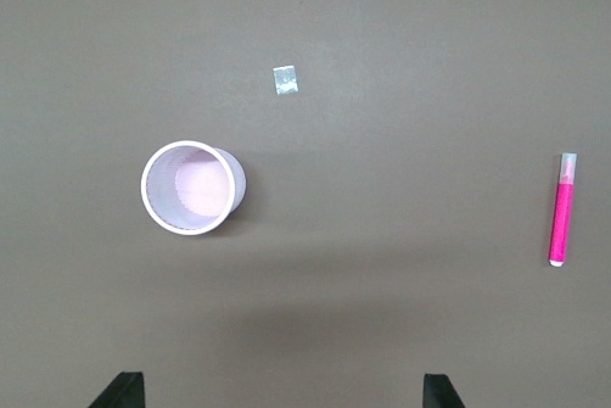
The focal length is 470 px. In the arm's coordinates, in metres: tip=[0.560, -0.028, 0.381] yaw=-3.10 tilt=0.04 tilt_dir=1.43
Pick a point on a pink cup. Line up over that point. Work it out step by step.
Pink cup: pixel (192, 186)
Where the gripper would land: (309, 218)
Gap right in the picture ≈ -0.126 m
Gap up in the picture ≈ 0.040 m
Picture right, in the arm's axes = (cos(yaw), sin(yaw)) = (cos(-3.10), sin(-3.10)) = (-0.999, -0.042)
Picture up, in the arm's axes = (-sin(yaw), cos(yaw)) = (0.042, -0.999)
Move = gap right × picture right + gap up × picture up = -0.126 × (-0.999, -0.042) + 0.040 × (0.042, -0.999) = (0.128, -0.035) m
Goal = tip + move = (0.560, -0.028) + (0.128, -0.035) = (0.688, -0.063) m
Distance to move = √(0.128² + (-0.035)²) = 0.133 m
Lined up before the move (within 0.02 m)? 0.133 ≥ 0.02, so no
